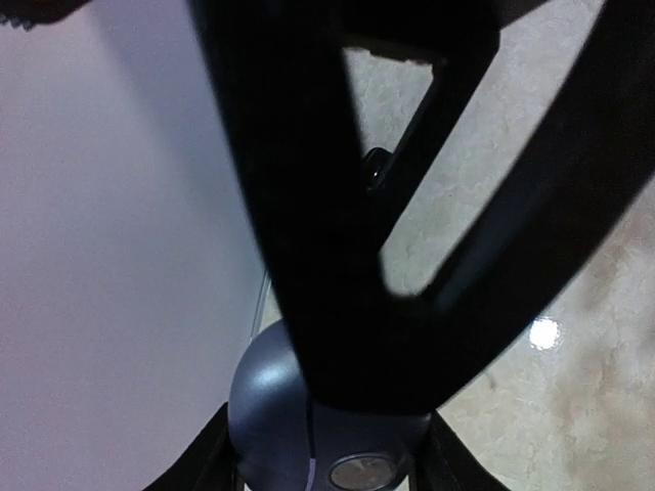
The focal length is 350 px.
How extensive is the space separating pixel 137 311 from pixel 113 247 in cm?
10.2

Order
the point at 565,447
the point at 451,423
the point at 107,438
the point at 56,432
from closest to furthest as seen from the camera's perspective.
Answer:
the point at 565,447 → the point at 451,423 → the point at 56,432 → the point at 107,438

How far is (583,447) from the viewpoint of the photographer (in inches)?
8.07

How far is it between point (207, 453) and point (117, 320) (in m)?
0.47

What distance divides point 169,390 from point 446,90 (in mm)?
570

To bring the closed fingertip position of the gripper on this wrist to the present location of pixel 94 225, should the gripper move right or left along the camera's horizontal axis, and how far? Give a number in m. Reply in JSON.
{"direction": "left", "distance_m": 0.320}

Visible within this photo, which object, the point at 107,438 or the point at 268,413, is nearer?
the point at 268,413

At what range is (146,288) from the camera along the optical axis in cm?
46.9

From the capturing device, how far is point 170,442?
1.602ft

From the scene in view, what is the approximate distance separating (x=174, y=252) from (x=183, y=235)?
0.03 m

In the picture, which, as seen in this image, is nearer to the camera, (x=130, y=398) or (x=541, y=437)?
(x=541, y=437)

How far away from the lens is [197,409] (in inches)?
20.63

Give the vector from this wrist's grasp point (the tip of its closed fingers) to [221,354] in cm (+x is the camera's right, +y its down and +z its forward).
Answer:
(-17.6, 14.0, 46.4)

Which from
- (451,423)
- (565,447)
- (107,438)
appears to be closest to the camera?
(565,447)

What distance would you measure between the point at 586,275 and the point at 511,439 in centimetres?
16.5

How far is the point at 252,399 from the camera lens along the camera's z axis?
0.06 m

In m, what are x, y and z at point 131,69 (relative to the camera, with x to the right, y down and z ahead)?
(-0.290, -0.259, 0.425)

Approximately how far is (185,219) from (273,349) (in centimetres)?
49.0

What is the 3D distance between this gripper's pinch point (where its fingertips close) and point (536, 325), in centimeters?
26.6

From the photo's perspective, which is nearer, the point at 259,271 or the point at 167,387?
the point at 167,387

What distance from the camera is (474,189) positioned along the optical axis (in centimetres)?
35.4

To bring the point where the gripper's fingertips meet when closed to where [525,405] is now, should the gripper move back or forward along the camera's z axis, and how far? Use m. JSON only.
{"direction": "forward", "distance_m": 0.164}

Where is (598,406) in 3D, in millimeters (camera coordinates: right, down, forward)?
(232, 140, 209)

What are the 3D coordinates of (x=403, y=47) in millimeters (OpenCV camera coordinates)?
(22, -54, 85)

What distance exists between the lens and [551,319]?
264mm

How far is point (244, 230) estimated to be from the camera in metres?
0.58

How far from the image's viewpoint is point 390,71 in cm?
49.7
